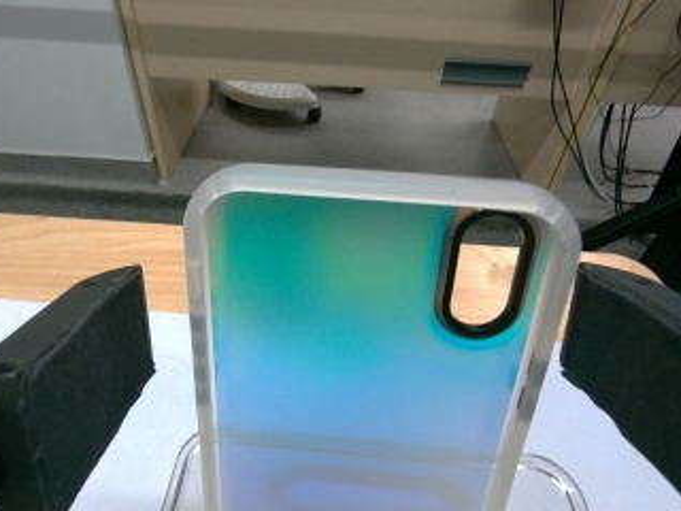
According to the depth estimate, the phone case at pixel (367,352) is 10.3 cm from the camera.
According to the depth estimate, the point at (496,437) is 11.3 cm from the camera.
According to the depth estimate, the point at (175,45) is 117.3 cm from the camera.
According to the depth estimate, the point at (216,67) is 120.8 cm from the camera.
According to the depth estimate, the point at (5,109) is 125.9 cm from the camera.
